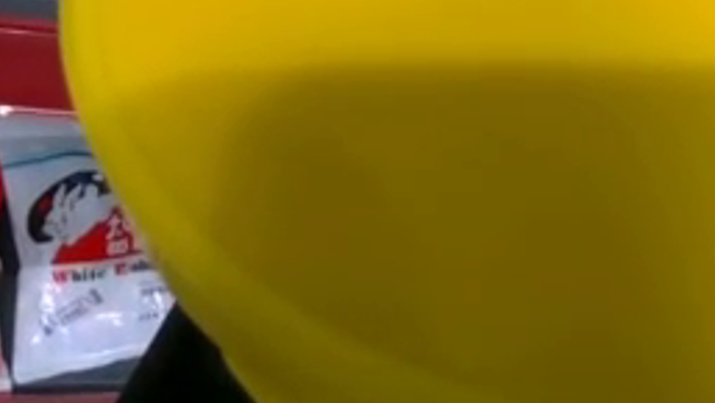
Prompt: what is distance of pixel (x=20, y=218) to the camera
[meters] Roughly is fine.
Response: I'd say 0.71 meters.

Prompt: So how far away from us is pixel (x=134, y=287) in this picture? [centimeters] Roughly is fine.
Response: That's 72 centimeters.

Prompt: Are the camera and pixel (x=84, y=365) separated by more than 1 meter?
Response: No

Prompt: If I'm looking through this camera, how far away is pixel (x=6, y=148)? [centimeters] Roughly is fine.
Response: Roughly 72 centimeters.

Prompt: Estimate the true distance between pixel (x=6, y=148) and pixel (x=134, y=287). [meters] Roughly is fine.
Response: Straight line: 0.15 meters.

